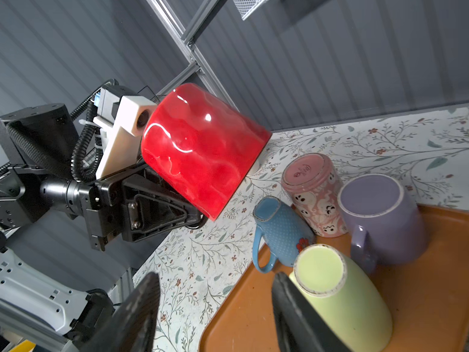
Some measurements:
Moving the orange tray @ 430,290 horizontally to reach the pink mug @ 312,182: right or left? Left
Straight-line from the fingertips, is the purple mug @ 378,209 further than 100 mm away? Yes
Tell me: right or left, which way does the pale yellow-green mug @ 340,292 have to move to be centred across the width of the photo? Left
Compared with the pink mug @ 312,182, is the pale yellow-green mug @ 340,292 farther from the camera or closer to it? Closer
The purple mug @ 378,209 remains still. In the picture, must the orange tray @ 430,290 travel down or up to get to it? Up
